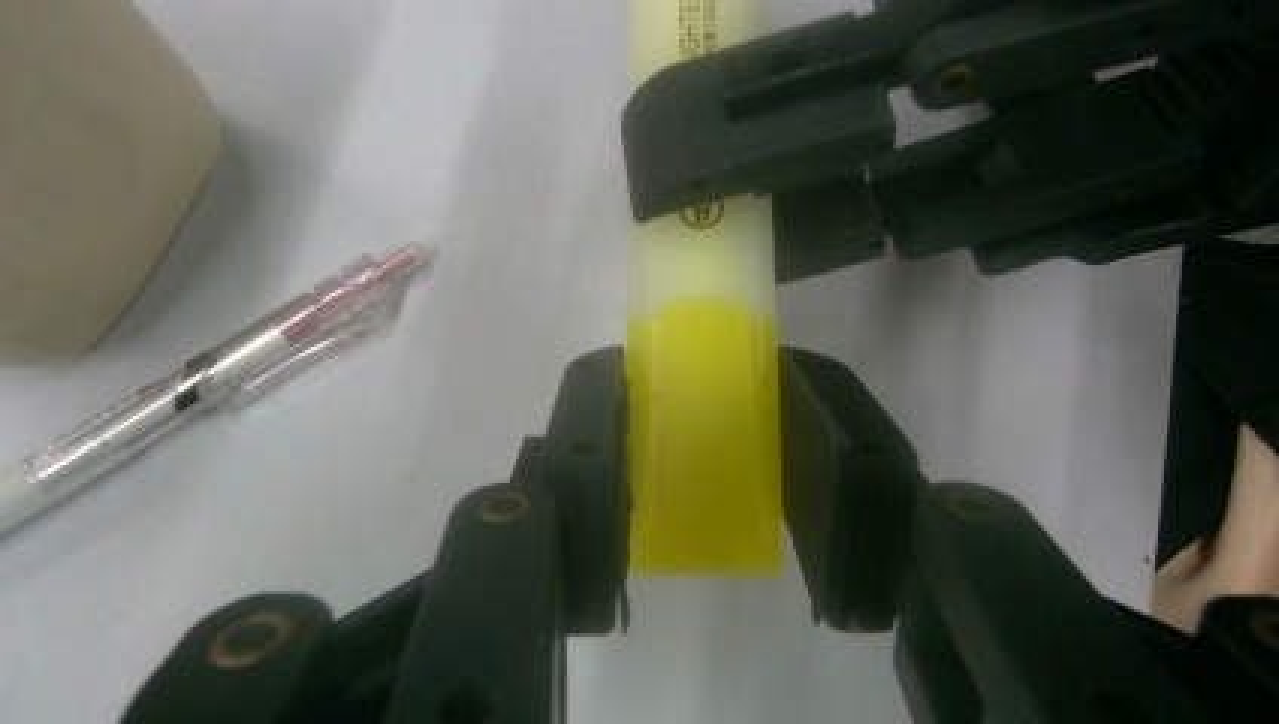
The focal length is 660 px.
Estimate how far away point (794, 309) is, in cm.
17.9
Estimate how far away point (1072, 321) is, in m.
0.188
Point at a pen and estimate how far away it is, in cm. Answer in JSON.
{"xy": [327, 318], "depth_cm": 16.5}
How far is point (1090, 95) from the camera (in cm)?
11.6
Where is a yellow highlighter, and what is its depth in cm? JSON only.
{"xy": [704, 318], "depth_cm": 8.8}
